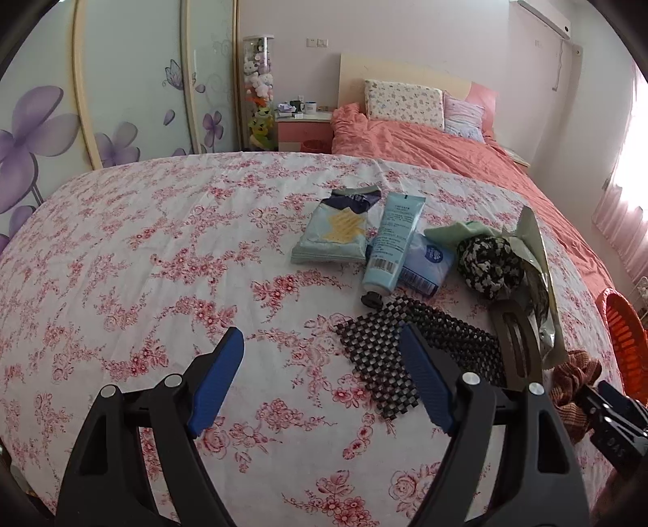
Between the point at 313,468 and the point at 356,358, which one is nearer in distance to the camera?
the point at 313,468

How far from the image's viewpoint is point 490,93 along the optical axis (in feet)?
5.087

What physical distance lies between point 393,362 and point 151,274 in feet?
0.732

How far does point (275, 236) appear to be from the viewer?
0.797 ft

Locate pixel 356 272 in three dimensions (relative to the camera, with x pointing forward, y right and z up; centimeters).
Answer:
(21.5, 2.9, -0.6)

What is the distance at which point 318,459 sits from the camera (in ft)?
0.366

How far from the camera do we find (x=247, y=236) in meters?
0.242

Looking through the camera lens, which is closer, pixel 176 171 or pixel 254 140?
pixel 176 171

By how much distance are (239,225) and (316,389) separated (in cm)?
18.1

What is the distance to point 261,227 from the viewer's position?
25.2 cm

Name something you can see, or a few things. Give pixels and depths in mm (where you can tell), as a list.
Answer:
- upright foil snack bag (539, 284)
- floral tablecloth (162, 251): 220 mm
- black checkered mat (381, 349): 164 mm
- pale blue snack packet (338, 231): 213 mm
- small blue tissue pack (429, 260): 202 mm
- light blue tube (391, 243): 198 mm

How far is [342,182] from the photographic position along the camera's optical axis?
1.084 feet

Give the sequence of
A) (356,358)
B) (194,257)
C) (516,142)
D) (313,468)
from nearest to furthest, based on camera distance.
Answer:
(313,468) < (356,358) < (194,257) < (516,142)

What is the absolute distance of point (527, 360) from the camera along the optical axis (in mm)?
129

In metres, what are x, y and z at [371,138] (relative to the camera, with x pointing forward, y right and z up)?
(1.289, 0.282, 0.730)

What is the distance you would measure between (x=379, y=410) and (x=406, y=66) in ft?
7.634

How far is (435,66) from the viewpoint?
1508mm

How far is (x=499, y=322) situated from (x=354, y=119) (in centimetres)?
169.5
